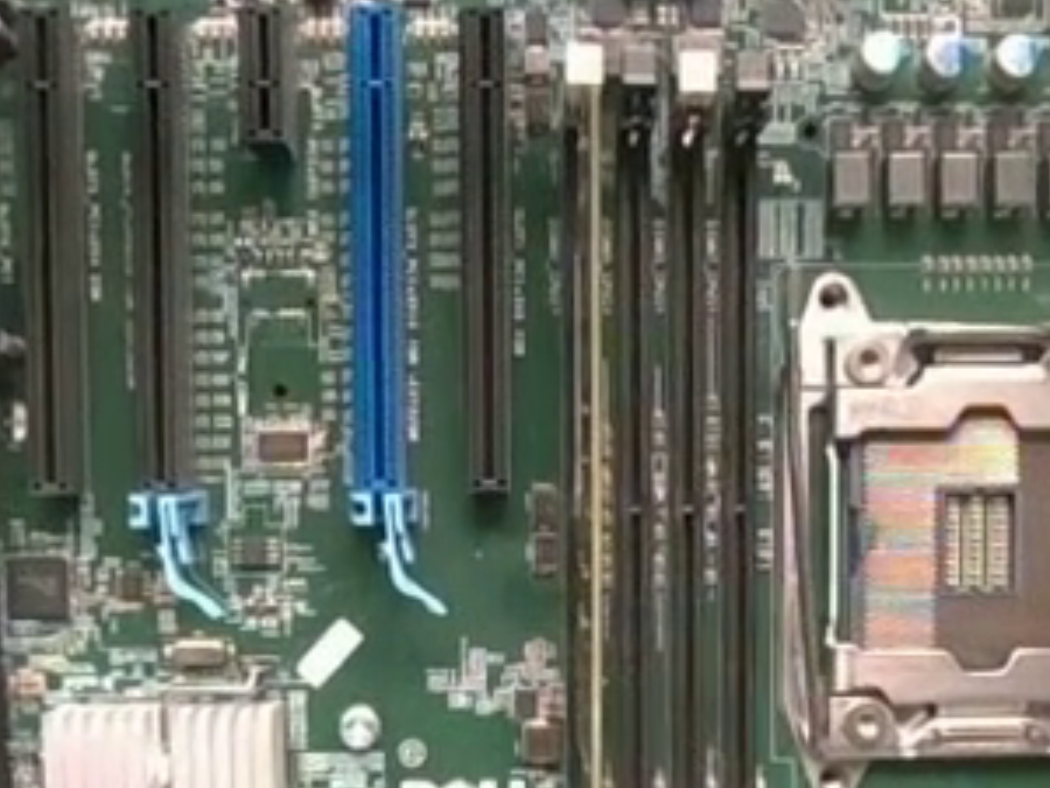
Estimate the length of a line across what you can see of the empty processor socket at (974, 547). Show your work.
Real size ≈ 8.5 cm
Endpoints: (972, 325), (977, 759)
Apparent size = √((977 − 972)² + (759 − 325)²) = 434 px
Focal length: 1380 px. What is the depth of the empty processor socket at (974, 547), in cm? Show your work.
Distance from the camera = focal length × real size ÷ apparent size = 1380 × 8.5 ÷ 434 = 27.0 cm
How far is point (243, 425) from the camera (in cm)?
26.9
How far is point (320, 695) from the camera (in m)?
0.271
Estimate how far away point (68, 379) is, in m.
0.263
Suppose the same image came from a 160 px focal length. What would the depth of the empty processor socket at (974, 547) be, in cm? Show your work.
Distance from the camera = focal length × real size ÷ apparent size = 160 × 8.5 ÷ 434 = 3.1 cm
